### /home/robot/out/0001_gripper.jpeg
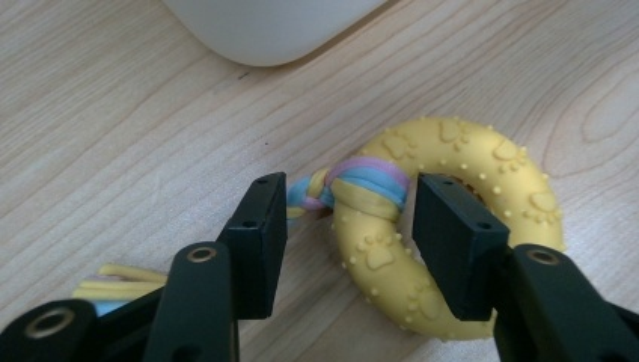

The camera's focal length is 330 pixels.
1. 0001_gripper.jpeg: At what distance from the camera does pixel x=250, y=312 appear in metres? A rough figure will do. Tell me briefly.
Approximately 0.07 m.
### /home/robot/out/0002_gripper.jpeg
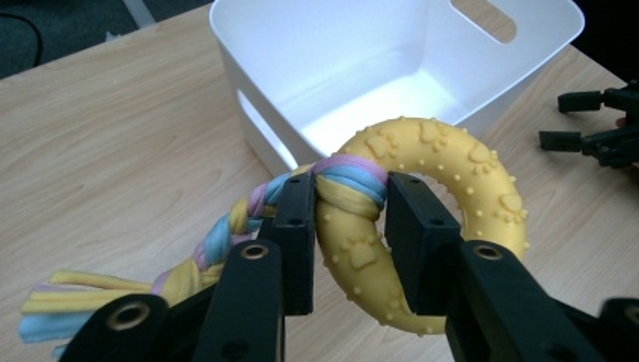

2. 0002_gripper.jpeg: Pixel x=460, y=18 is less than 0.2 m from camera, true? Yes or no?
No
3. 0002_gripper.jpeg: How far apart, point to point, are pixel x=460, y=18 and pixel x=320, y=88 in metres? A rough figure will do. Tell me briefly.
Best guess: 0.17 m.
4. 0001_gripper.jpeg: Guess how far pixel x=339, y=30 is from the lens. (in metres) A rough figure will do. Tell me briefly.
Maybe 0.13 m.
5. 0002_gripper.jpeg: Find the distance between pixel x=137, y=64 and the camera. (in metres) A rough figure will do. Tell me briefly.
It's roughly 0.40 m from the lens.
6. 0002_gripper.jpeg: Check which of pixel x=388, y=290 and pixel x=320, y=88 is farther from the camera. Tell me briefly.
Pixel x=320, y=88 sits farther back.
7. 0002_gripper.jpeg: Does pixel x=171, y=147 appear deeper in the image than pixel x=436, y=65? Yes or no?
No
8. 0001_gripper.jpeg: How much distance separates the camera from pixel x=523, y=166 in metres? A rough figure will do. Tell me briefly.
About 0.09 m from the camera.
